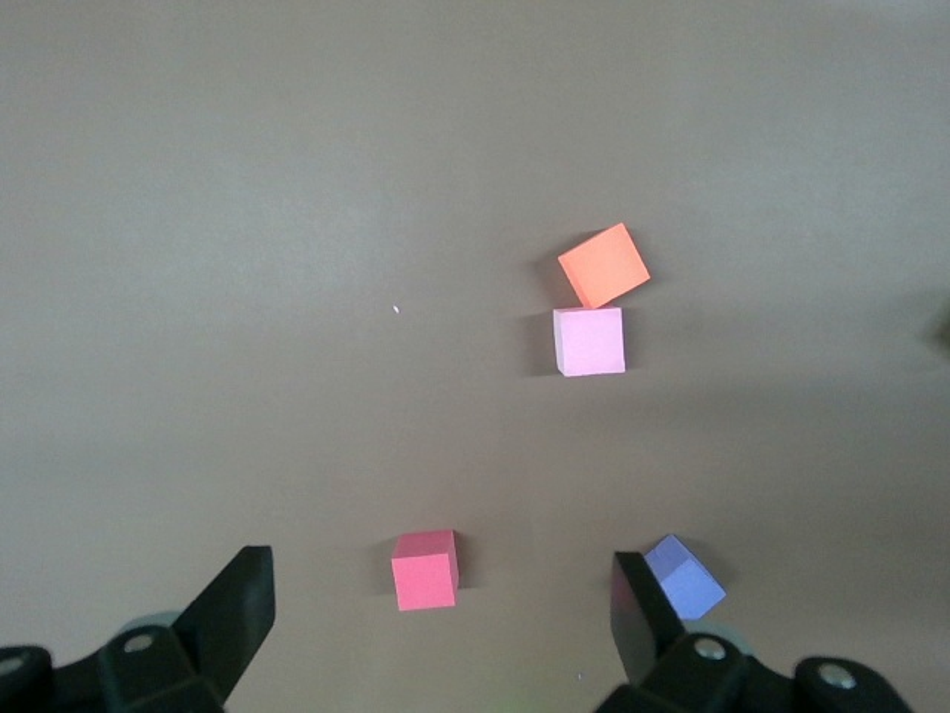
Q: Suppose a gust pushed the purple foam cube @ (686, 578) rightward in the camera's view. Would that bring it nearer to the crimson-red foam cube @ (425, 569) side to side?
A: No.
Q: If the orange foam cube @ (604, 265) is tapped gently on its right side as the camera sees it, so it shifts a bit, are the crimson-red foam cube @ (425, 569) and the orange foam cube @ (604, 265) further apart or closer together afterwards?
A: Closer together.
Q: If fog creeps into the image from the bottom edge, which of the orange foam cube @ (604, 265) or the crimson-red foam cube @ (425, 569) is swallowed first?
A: The crimson-red foam cube.
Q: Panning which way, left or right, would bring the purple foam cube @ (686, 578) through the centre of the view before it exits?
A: Right.
